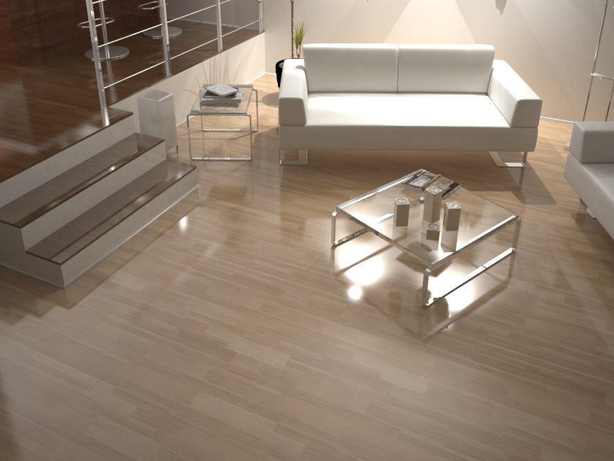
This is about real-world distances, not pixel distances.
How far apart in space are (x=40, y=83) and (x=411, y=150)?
9.45 ft

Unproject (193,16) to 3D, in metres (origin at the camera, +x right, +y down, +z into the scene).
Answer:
(-1.21, -2.25, 6.22)

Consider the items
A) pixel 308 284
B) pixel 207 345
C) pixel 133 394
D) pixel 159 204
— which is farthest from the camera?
pixel 159 204

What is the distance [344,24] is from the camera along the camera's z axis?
555 centimetres

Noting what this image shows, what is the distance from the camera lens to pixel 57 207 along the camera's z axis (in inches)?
134

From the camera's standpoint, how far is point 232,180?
4252 millimetres

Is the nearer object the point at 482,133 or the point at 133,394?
the point at 133,394

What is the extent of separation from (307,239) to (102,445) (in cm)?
159

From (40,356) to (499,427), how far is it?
199 centimetres

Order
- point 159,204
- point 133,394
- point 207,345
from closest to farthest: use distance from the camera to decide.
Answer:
point 133,394 → point 207,345 → point 159,204

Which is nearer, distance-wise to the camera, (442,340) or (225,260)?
(442,340)

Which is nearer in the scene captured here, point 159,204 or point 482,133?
point 159,204

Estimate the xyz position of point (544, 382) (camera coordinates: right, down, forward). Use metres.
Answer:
(1.01, 0.63, 2.78)

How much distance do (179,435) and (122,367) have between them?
465 mm

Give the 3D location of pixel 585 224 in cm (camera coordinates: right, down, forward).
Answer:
(170, -4, 381)

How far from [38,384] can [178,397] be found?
2.00ft

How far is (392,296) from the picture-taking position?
3240mm

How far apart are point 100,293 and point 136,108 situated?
1.78 meters

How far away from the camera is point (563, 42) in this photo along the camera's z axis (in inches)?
190

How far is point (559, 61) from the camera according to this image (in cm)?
491

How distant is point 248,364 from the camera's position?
2.85m

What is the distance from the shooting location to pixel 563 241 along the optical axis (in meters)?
3.66

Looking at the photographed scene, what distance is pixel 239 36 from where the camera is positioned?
18.9 feet
